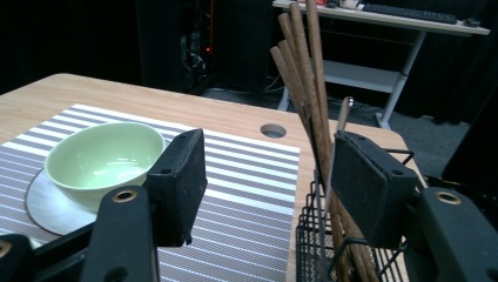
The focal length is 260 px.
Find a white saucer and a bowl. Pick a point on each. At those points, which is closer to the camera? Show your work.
White saucer: pixel (58, 214), depth ≈ 28.2 cm
Bowl: pixel (101, 161), depth ≈ 32.8 cm
Compare the depths: 28.2 < 32.8
Closer to the camera: white saucer
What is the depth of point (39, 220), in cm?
25.5
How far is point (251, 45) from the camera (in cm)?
171.2
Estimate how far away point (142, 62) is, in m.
1.388
